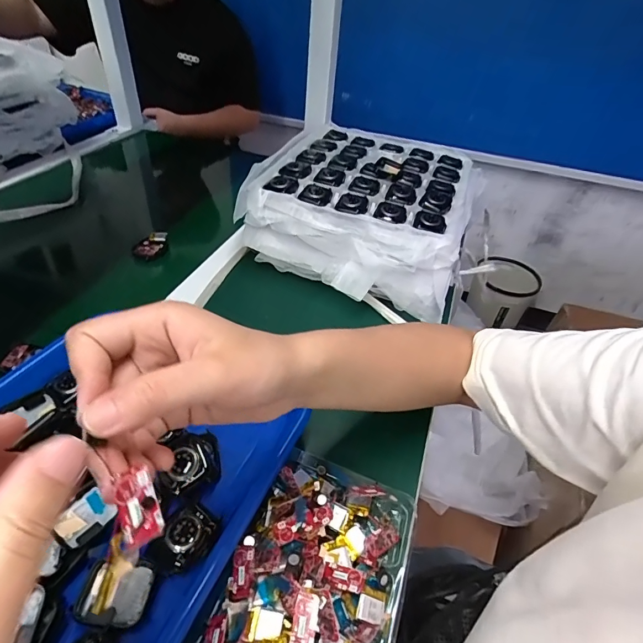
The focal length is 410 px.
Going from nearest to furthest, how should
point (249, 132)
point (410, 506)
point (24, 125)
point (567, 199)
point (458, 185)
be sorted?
1. point (410, 506)
2. point (458, 185)
3. point (24, 125)
4. point (567, 199)
5. point (249, 132)

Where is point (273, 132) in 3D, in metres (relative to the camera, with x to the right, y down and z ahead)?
(-0.145, -0.568, 1.226)

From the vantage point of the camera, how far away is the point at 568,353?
0.903 ft

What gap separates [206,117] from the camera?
3.668 ft

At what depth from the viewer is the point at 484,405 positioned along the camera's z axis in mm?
339

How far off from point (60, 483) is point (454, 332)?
0.315 metres

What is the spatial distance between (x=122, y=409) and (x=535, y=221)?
1192 millimetres

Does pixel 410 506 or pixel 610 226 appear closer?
pixel 410 506

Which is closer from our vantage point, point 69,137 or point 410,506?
point 410,506

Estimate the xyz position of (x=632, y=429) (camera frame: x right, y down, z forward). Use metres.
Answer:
(0.178, 0.062, 0.234)

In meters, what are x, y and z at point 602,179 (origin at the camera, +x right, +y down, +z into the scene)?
(0.641, -0.323, 0.930)

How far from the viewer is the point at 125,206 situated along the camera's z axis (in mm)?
1284

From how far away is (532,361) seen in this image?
294 mm

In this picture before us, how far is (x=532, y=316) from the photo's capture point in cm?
131.4

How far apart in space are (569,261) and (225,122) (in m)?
1.042

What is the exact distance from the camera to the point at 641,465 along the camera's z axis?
0.227 meters

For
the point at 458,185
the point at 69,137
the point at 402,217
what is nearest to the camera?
the point at 402,217

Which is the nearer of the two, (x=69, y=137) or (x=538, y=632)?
(x=538, y=632)

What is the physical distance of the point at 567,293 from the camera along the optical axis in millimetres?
1242

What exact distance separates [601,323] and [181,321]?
3.100 feet

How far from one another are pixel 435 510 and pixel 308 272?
50.6cm

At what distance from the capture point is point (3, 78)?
657 mm

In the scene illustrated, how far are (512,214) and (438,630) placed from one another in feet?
3.392
